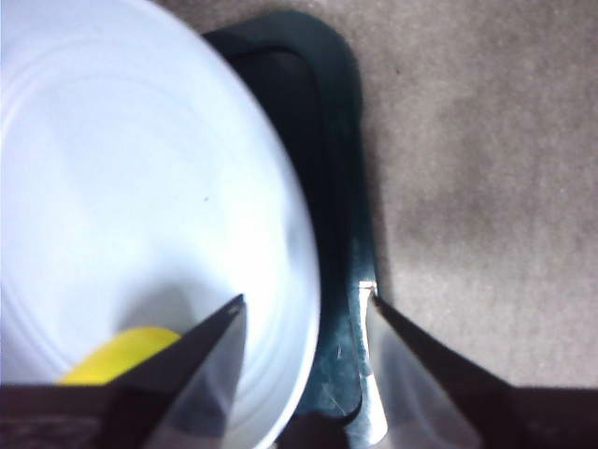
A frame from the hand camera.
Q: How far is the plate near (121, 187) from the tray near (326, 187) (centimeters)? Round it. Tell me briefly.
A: They're about 9 cm apart.
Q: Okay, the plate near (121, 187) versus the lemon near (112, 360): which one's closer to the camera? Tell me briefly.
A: That would be the lemon.
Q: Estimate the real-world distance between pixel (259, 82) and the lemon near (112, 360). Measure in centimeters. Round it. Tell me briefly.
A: I'd say 11 cm.
